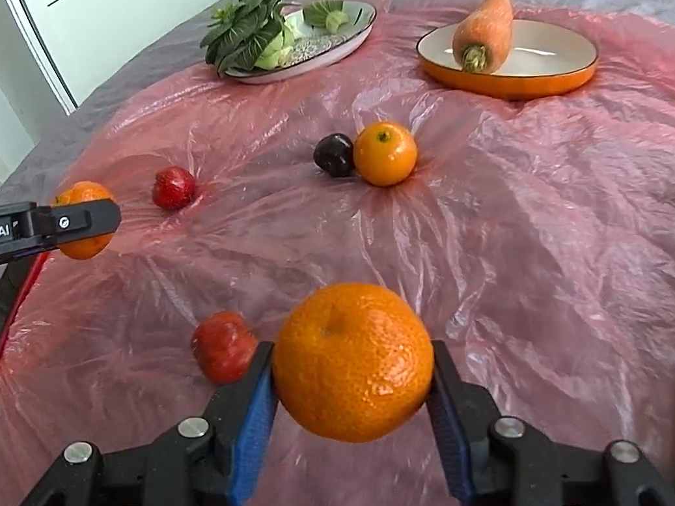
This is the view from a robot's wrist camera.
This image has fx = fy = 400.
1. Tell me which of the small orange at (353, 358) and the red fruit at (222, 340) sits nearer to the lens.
small orange
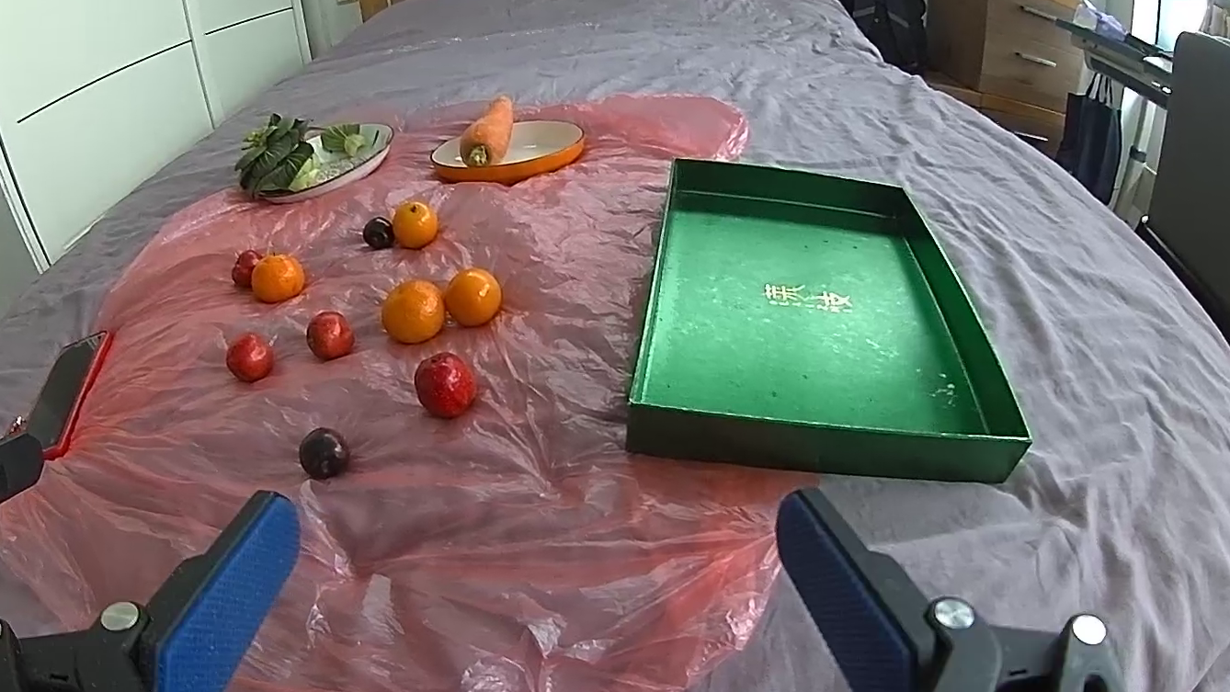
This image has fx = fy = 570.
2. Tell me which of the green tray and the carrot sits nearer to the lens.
green tray
